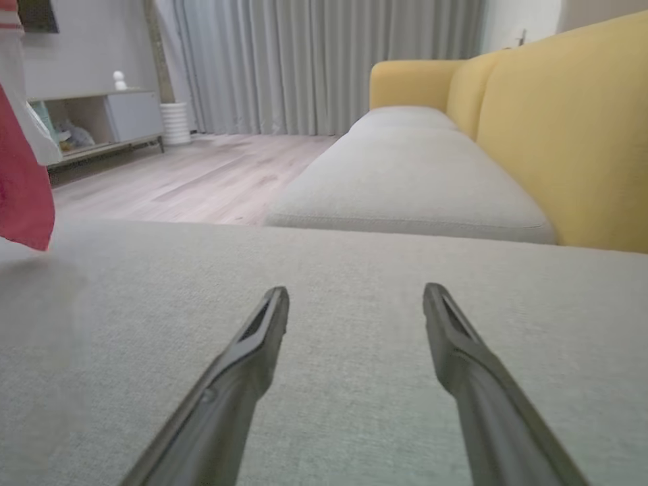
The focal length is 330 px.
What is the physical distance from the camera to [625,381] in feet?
0.634

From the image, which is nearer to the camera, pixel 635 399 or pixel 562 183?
pixel 635 399

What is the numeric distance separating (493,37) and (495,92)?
1.866m

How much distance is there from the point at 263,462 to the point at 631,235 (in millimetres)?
597

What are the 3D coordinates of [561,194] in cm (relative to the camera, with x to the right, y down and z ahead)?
(44.9, -9.4, 60.2)

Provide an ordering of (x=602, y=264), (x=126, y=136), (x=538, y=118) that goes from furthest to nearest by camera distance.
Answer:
(x=126, y=136) → (x=538, y=118) → (x=602, y=264)

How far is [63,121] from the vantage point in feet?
7.970

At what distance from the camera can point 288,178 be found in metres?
2.165

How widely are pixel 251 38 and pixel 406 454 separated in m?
4.117

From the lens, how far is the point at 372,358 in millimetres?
223

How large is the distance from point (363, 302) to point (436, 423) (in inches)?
4.65

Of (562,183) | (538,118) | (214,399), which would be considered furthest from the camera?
(538,118)

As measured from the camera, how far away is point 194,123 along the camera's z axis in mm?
4054

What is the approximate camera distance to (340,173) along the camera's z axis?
0.763 meters

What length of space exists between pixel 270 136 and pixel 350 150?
308.1 centimetres

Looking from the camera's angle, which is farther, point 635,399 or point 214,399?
point 635,399

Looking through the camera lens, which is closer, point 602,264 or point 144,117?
point 602,264

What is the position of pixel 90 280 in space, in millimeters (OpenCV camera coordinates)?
(-230, 38, 342)

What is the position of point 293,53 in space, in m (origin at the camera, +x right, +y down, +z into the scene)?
(-0.303, -1.911, 3.546)

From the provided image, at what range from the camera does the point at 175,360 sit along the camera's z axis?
23.4cm

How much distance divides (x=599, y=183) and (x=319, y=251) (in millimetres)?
470

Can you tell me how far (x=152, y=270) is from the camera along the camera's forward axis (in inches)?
13.95

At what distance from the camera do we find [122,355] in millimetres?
243
